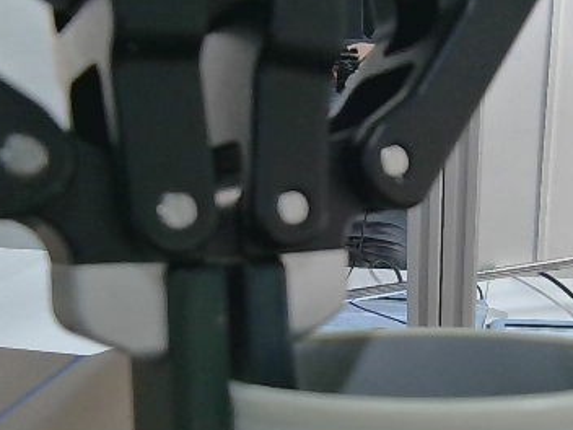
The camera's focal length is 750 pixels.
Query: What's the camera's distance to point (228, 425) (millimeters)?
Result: About 119 mm from the camera.
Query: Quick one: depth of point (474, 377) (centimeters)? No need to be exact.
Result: Point (474, 377) sits about 18 cm away.
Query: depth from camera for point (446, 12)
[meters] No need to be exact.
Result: 0.14 m, roughly.
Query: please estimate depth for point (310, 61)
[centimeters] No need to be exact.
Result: It's roughly 13 cm from the lens.
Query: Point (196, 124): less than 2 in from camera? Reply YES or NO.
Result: NO.
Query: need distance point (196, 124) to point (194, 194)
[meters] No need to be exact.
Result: approx 0.01 m
